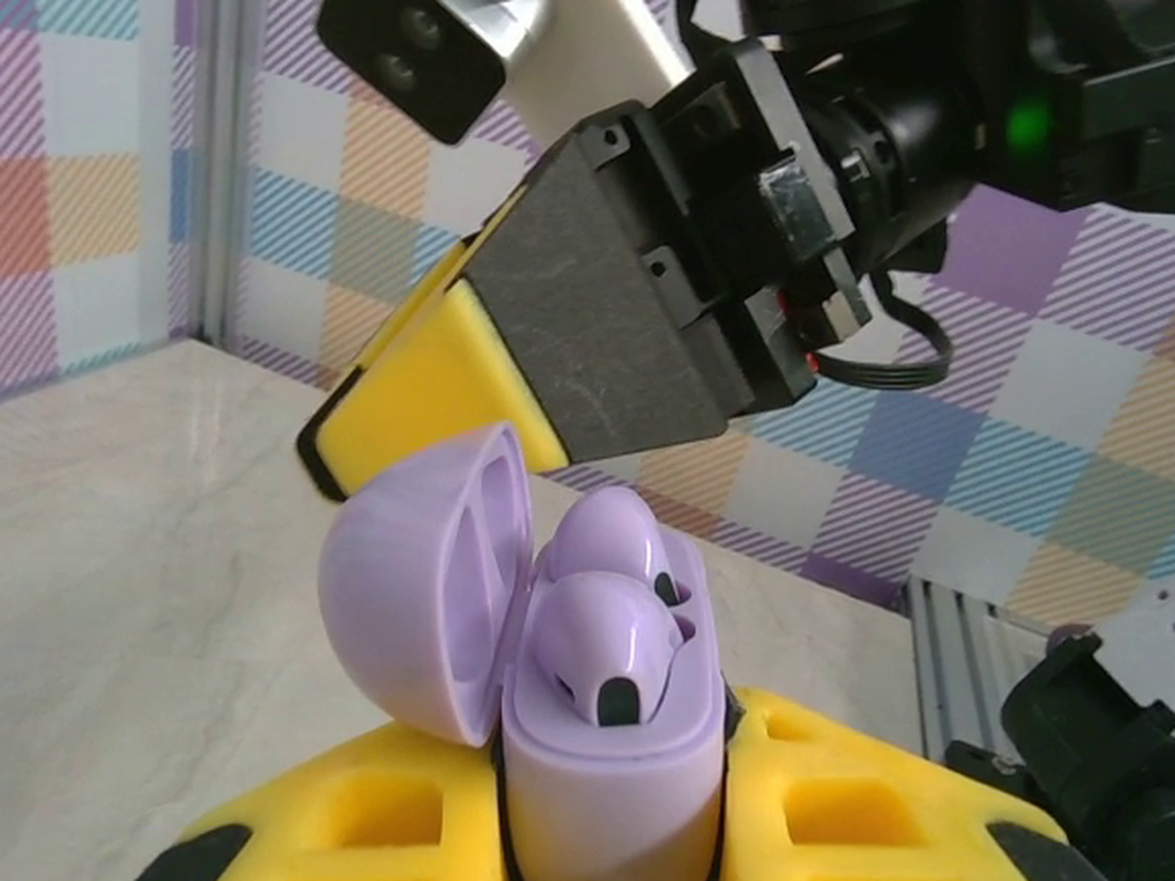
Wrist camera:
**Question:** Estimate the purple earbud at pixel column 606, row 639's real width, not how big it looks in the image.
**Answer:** 1.4 cm.

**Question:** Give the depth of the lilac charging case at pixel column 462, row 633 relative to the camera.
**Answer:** 7.3 cm.

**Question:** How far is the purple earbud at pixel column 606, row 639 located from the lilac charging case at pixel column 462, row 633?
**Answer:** 1.3 cm.

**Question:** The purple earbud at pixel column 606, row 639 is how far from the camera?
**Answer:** 7.1 cm.

